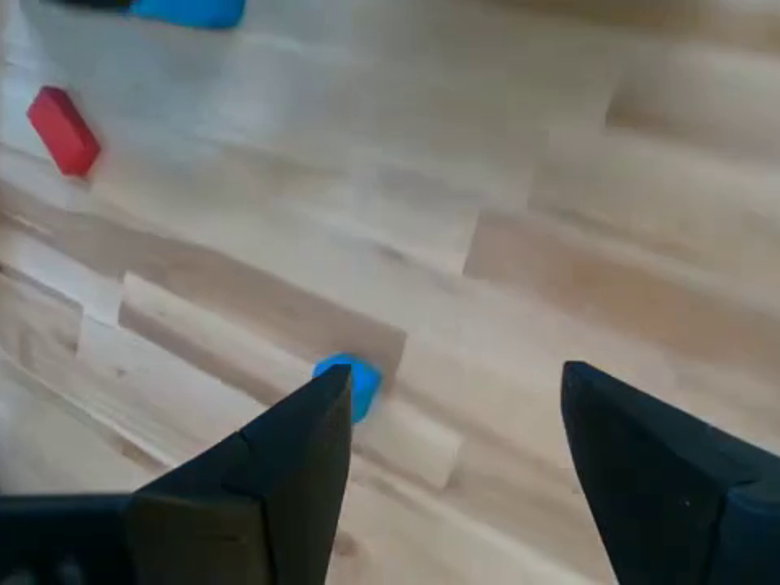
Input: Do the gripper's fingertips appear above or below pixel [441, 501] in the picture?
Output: The gripper's fingertips appear above pixel [441, 501] in the picture.
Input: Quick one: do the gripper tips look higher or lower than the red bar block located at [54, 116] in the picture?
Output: In the picture, the gripper tips appear lower than the red bar block located at [54, 116].
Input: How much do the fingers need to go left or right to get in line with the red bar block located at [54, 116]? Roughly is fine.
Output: 28 cm left, approximately.
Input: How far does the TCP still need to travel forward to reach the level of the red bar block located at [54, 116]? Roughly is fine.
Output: Approx. 31 cm.
